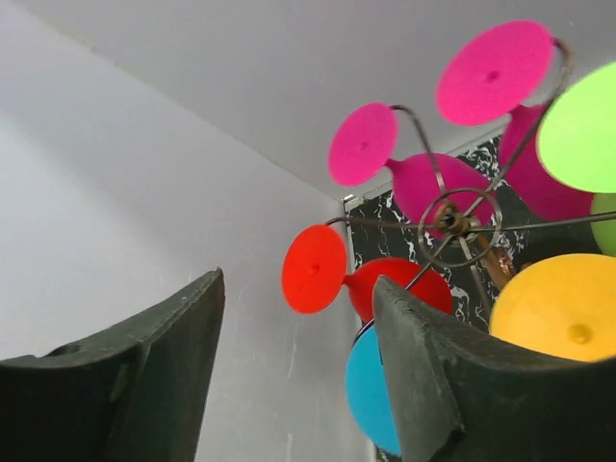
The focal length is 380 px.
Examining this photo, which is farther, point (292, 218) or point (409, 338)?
point (292, 218)

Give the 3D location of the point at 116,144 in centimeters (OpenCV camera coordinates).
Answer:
(-23.3, -11.2, 47.6)

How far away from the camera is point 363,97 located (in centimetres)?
58.8

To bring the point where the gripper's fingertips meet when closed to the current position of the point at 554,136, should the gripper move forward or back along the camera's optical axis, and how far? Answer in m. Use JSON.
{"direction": "forward", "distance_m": 0.054}

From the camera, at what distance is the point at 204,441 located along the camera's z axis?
42.3cm

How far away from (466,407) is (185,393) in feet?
0.237

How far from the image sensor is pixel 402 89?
1.882ft

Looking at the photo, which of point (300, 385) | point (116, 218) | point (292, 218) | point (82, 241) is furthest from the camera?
point (292, 218)

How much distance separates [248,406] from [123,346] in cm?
45.3

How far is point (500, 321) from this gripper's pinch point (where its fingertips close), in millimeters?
115

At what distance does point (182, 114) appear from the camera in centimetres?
57.8

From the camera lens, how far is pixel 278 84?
1.847 ft

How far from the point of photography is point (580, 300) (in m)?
0.172

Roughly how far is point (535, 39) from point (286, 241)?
1.555 feet

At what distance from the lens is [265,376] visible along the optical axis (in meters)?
0.516

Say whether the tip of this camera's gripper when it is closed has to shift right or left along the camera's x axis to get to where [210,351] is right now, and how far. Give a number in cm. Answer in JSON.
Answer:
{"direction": "left", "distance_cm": 2.9}

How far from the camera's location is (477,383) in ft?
0.197

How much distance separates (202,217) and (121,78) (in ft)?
0.725

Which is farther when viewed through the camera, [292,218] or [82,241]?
[292,218]

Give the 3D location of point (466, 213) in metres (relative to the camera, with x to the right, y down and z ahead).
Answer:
(0.109, -0.013, 0.248)

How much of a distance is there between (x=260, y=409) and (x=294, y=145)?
429mm

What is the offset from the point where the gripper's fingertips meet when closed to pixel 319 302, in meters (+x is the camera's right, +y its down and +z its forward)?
(0.016, 0.034, 0.143)

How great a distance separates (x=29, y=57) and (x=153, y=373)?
19.99 inches

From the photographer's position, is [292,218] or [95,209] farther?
[292,218]

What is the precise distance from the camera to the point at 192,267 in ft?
1.619

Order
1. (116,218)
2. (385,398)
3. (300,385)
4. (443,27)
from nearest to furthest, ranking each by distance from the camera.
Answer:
1. (385,398)
2. (116,218)
3. (443,27)
4. (300,385)

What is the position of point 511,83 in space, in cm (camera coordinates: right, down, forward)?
(13.1, -9.4, 23.3)
